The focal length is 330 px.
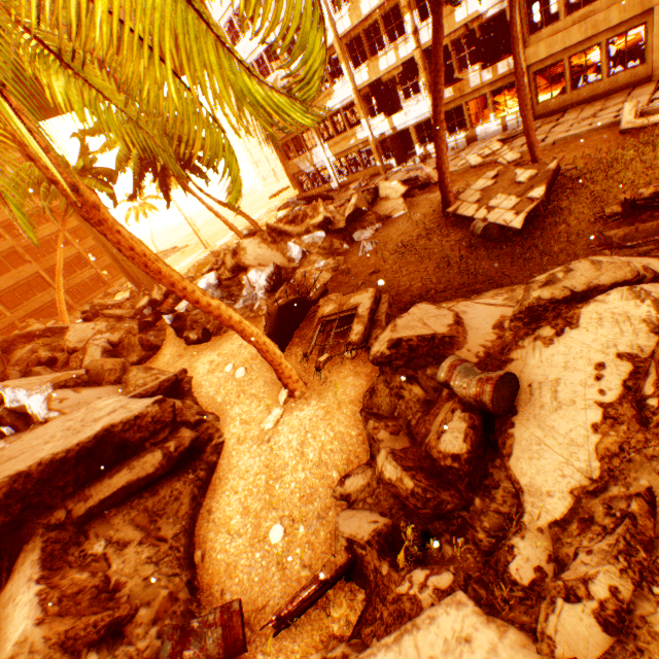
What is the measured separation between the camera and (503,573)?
3.18 m

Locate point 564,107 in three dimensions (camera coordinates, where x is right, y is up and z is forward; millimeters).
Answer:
(12016, 11333, 16828)

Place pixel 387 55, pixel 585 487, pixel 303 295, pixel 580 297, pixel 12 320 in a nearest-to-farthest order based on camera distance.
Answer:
pixel 585 487 < pixel 580 297 < pixel 303 295 < pixel 387 55 < pixel 12 320

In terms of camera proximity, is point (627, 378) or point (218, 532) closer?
point (627, 378)

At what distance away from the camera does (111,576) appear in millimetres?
4559

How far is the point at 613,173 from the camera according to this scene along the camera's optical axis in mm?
8430

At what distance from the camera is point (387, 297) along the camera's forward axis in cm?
703

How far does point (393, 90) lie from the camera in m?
25.3

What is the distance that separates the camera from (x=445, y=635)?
2.73m

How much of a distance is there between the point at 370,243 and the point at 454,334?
7750 millimetres

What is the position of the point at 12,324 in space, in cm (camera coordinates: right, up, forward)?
(-3279, 48, 3412)

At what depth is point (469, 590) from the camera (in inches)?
126

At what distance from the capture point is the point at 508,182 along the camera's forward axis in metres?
10.8

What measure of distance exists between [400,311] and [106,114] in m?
6.92

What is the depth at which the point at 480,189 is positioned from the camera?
11.5 meters

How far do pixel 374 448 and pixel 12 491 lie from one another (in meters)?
5.59

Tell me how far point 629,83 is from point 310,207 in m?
15.5

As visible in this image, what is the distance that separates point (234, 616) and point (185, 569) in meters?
1.33

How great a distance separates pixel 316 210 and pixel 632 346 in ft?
49.5

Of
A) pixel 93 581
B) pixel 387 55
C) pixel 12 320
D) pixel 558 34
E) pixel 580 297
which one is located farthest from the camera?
pixel 12 320

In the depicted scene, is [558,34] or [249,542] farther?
[558,34]

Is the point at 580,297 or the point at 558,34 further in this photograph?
the point at 558,34

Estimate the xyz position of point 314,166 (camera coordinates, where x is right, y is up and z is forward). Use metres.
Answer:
(-1.32, 14.47, 29.22)
